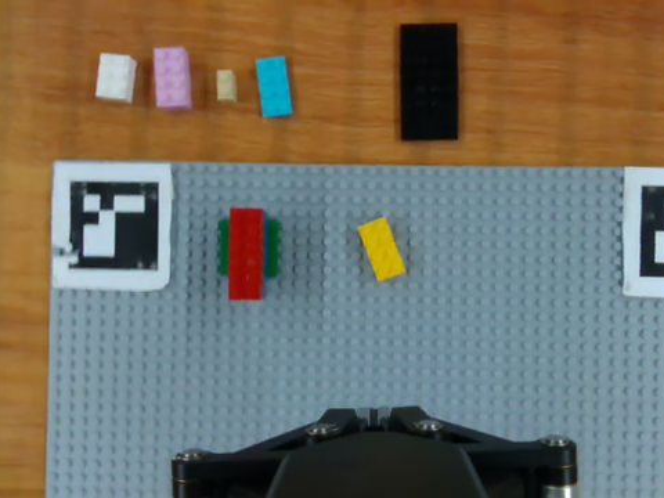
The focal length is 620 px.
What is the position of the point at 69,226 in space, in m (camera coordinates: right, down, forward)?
(-0.146, -0.013, 0.363)

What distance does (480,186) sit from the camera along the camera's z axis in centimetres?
34.1

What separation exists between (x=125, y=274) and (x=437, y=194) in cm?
18.0

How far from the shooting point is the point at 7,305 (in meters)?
0.37

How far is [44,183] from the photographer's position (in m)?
0.37

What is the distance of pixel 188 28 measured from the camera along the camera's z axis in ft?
1.19

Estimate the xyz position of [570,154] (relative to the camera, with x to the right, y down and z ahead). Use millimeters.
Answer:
(132, -53, 339)

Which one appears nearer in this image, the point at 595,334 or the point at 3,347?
the point at 595,334

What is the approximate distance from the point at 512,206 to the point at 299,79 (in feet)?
0.45

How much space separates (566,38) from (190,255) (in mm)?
242

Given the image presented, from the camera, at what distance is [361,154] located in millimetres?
351

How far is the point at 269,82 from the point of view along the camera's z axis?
35.2 centimetres

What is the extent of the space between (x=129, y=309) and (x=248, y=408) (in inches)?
3.42

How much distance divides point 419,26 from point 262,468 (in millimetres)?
283

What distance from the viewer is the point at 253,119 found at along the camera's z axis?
357 mm

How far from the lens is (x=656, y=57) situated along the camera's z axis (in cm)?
33.4

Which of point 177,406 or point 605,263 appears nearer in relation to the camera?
point 605,263

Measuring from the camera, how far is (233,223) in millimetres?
323

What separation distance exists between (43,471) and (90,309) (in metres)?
0.10

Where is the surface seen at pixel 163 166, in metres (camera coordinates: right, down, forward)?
(-0.093, -0.046, 0.358)

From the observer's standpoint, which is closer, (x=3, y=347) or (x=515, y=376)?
(x=515, y=376)
